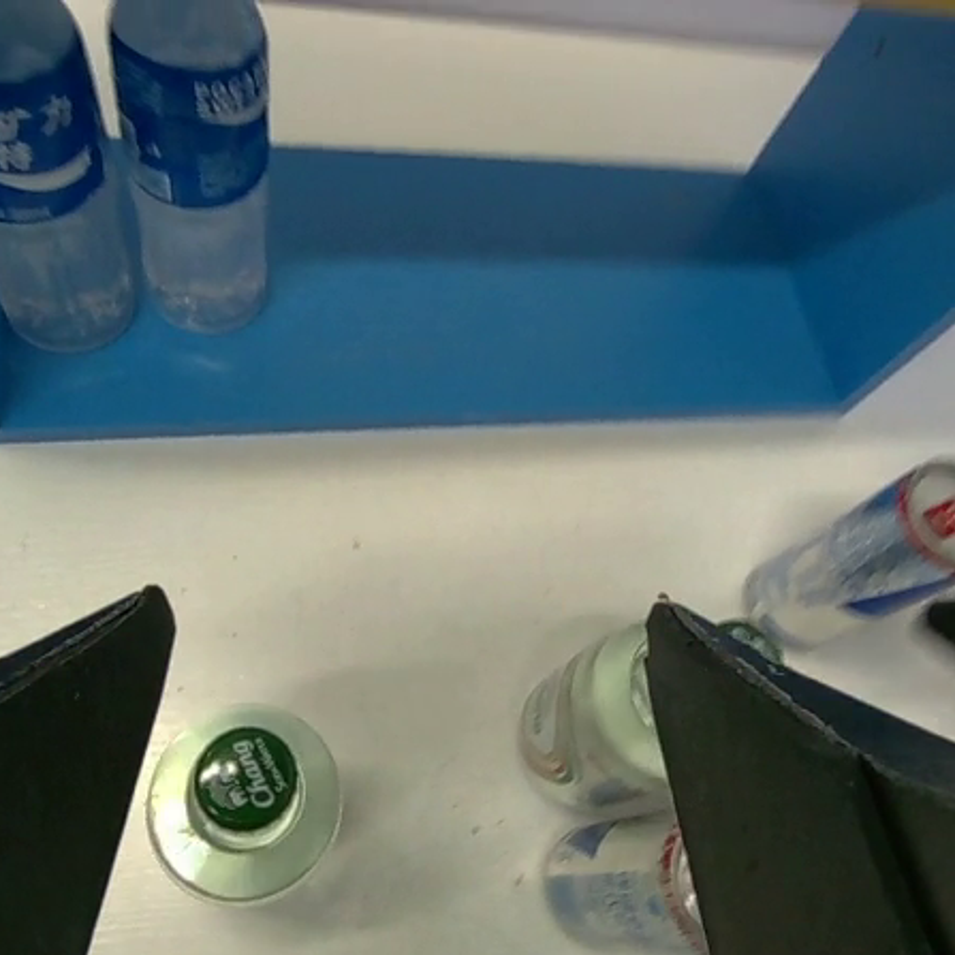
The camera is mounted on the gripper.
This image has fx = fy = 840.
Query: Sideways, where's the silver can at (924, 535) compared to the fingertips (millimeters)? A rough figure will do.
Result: 206 mm right
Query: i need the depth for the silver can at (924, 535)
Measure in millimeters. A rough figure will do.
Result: 346 mm
